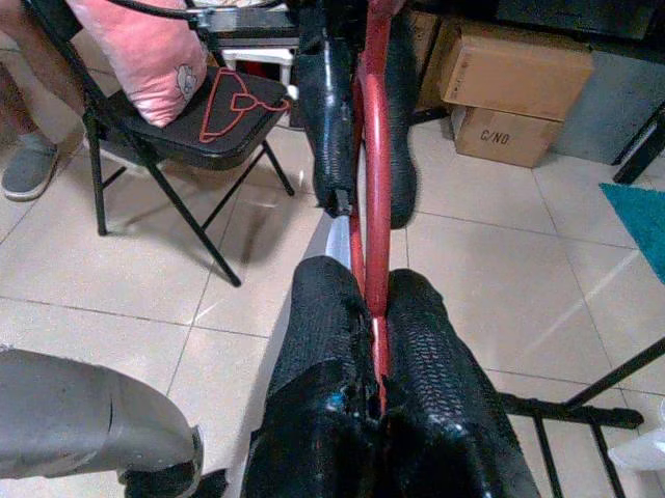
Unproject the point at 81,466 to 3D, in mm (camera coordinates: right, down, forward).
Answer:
(-196, 174, 327)

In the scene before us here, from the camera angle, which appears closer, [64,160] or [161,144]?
[161,144]

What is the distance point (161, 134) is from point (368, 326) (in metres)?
0.89

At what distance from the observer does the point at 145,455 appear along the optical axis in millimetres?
390

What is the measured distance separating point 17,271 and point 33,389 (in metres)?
0.93

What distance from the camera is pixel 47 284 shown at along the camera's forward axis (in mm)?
1019

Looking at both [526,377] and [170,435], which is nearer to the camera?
[170,435]

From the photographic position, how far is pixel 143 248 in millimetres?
1131

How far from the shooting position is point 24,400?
0.28 metres

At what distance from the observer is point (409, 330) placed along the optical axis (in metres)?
0.07

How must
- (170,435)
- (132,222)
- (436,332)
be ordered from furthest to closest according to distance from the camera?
(132,222)
(170,435)
(436,332)

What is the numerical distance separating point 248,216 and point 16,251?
0.60 meters

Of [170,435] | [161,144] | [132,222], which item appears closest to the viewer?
[170,435]

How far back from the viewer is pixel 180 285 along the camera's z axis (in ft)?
3.49

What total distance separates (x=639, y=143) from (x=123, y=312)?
1.80 m

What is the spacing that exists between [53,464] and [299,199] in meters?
1.06

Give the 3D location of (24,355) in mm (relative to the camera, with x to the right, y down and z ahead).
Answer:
(-224, 82, 304)

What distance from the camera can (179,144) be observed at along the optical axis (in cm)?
85.2

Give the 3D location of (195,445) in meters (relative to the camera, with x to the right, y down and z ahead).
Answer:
(-0.168, 0.248, 0.512)

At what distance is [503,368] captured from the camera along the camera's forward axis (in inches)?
39.46

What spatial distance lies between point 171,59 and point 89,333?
62.2cm

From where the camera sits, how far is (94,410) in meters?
0.33
